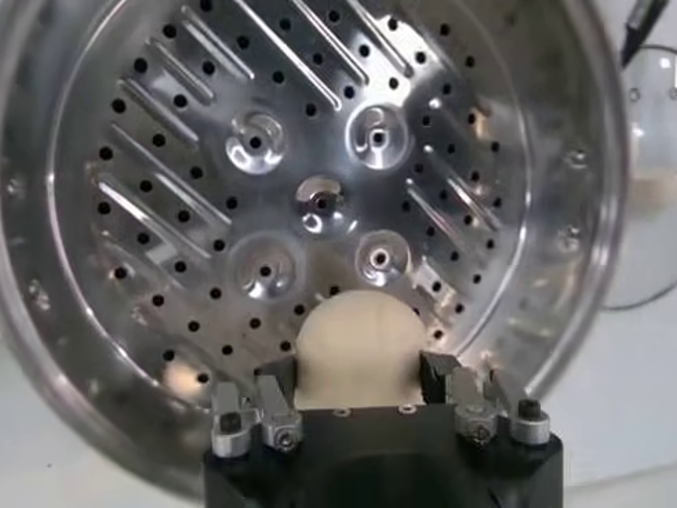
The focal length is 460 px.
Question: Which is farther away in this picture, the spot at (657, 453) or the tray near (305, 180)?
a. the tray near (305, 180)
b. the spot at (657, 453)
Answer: b

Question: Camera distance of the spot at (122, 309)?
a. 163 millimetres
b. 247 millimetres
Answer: b

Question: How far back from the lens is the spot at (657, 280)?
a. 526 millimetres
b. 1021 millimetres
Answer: a

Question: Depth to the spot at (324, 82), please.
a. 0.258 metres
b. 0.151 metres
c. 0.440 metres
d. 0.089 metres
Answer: a

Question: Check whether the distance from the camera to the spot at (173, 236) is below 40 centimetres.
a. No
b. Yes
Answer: b

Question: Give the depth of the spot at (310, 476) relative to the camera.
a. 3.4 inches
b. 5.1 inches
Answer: b

